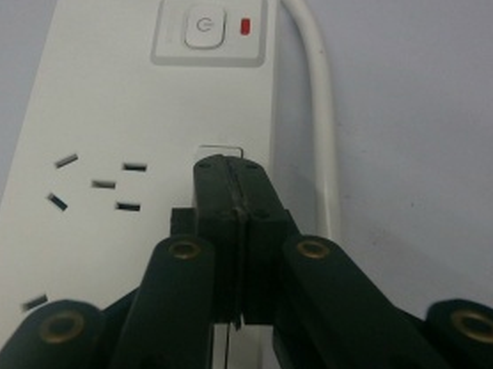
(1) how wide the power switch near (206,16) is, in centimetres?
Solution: 1.3
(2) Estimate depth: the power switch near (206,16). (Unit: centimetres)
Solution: 13.3
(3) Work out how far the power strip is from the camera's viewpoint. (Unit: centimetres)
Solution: 12.9
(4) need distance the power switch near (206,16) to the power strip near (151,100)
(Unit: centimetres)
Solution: 3.5
